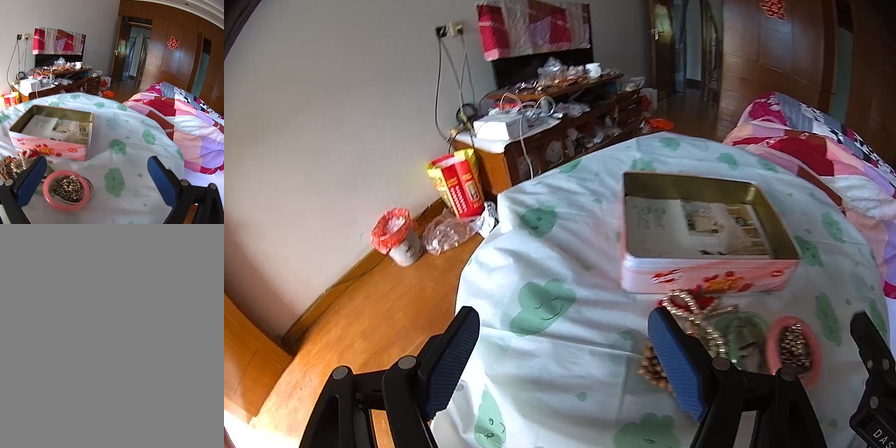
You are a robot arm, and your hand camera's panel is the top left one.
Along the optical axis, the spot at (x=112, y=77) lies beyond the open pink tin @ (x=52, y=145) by 312.7 cm.
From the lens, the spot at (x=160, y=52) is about 256.9 cm away.
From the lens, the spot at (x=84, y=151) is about 22.9 cm away.
